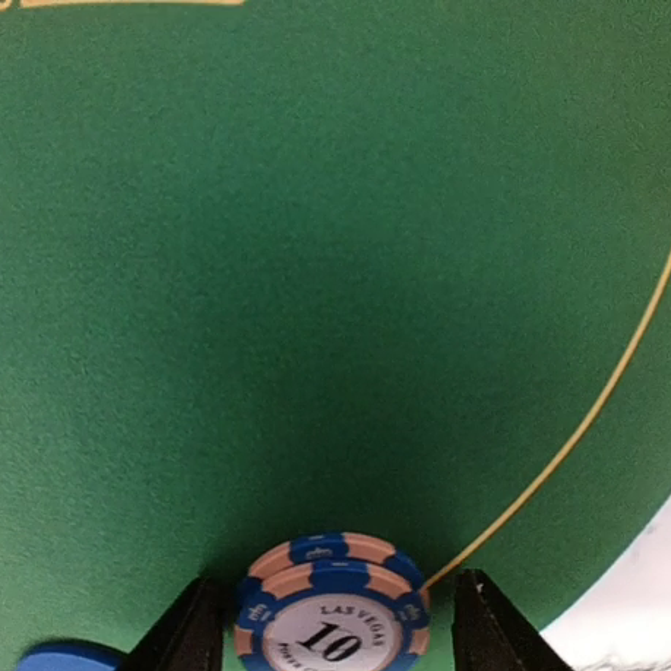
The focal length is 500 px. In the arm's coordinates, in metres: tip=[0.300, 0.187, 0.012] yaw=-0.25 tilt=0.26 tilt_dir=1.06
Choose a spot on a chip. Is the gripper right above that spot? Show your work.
Chip: at (331, 629)
Spot straight below the gripper: (338, 602)
Error right in the image ≈ -0.002 m
Error up in the image ≈ 0.000 m
Image right, in the arm's axes = (cos(yaw), sin(yaw)) = (cos(-0.25), sin(-0.25)) = (0.969, -0.247)
Image up, in the arm's axes = (-sin(yaw), cos(yaw)) = (0.247, 0.969)
Move = error right × image right + error up × image up = -0.002 × (0.969, -0.247) + 0.000 × (0.247, 0.969) = (-0.002, 0.000) m
Goal = tip + move = (0.300, 0.187) + (-0.002, 0.000) = (0.298, 0.187) m
Distance to move = √((-0.002)² + 0.000²) = 0.002 m
Lined up (within 0.02 m)? 0.002 < 0.02, so yes
